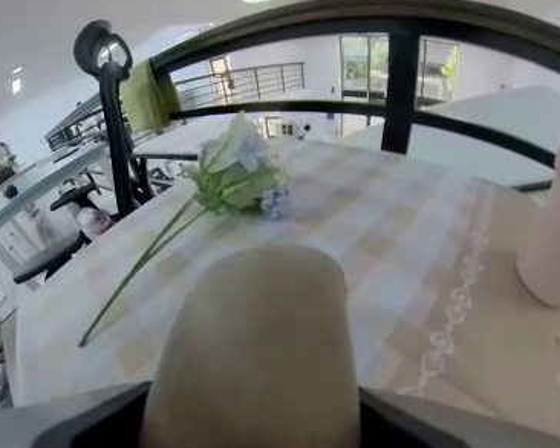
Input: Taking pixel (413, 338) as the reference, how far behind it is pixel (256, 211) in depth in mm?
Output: 140 mm
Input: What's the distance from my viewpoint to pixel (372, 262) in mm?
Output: 201 mm
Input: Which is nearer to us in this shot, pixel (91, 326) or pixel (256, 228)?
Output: pixel (91, 326)
